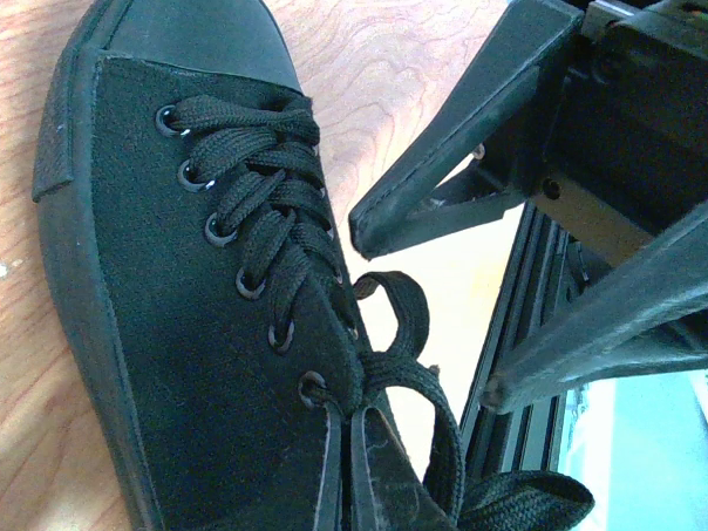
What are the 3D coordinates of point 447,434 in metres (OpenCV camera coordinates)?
(0.020, 0.037, 0.099)

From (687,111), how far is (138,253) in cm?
13.6

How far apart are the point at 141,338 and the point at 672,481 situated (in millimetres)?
498

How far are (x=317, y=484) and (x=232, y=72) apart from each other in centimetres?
12.4

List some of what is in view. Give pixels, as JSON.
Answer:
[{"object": "black rail", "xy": [524, 340]}]

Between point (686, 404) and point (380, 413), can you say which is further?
point (686, 404)

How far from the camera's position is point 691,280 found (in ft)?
0.29

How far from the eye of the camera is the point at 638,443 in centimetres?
39.4

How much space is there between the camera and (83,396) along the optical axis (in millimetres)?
124

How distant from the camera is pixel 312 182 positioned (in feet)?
0.45

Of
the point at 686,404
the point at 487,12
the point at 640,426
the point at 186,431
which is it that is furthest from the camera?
the point at 686,404

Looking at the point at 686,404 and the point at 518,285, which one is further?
the point at 686,404

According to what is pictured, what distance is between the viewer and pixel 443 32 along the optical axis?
37.1 centimetres

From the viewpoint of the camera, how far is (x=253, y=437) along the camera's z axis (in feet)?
0.36

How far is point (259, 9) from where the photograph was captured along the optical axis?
167 millimetres

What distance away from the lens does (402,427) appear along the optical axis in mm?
212

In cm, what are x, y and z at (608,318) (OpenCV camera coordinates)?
(5.0, 1.0, 9.0)

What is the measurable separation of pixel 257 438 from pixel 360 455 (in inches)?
1.86
